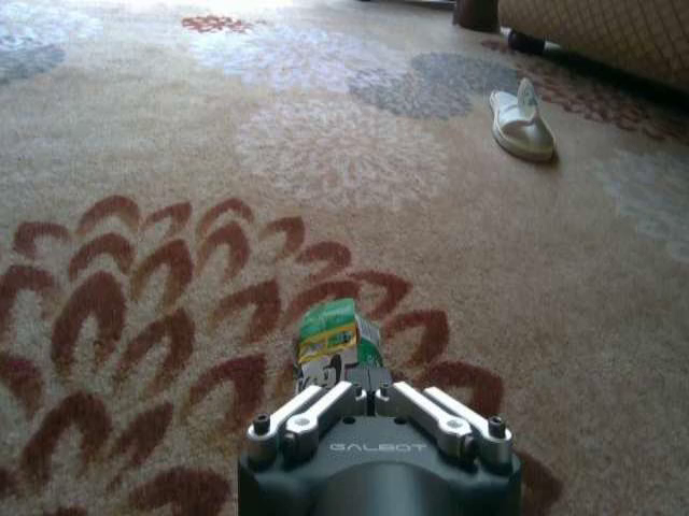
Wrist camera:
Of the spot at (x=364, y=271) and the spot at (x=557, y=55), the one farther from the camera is the spot at (x=557, y=55).
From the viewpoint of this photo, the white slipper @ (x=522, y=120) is 61.5cm away.
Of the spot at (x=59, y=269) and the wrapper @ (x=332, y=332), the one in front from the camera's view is the wrapper @ (x=332, y=332).
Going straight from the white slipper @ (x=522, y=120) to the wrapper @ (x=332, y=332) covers 53.7cm.
